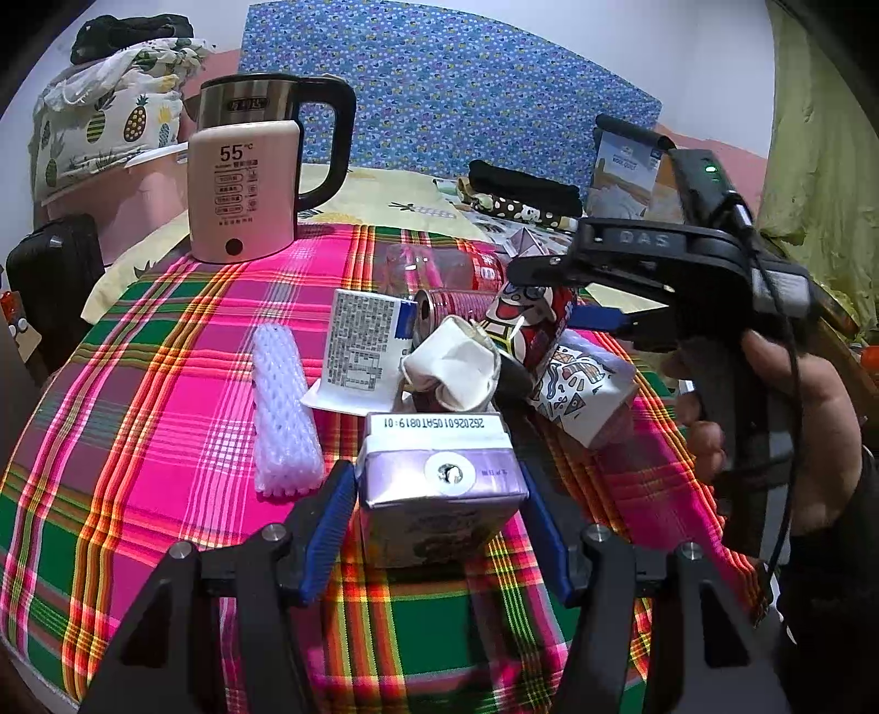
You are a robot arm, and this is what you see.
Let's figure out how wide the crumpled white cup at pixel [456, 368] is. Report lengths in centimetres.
3.7 cm

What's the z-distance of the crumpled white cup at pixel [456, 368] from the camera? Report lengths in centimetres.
14.2 cm

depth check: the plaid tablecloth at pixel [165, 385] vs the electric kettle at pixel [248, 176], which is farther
The electric kettle

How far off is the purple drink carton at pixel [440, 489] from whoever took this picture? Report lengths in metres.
0.096 m

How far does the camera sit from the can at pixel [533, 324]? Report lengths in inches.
7.1 in

